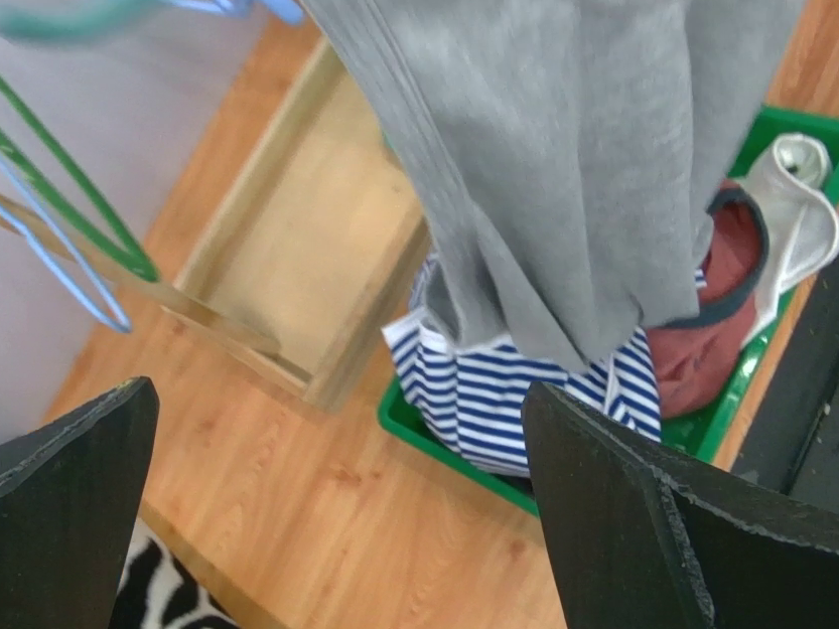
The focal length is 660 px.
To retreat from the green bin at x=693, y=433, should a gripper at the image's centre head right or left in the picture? Left
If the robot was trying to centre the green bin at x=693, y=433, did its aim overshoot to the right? No
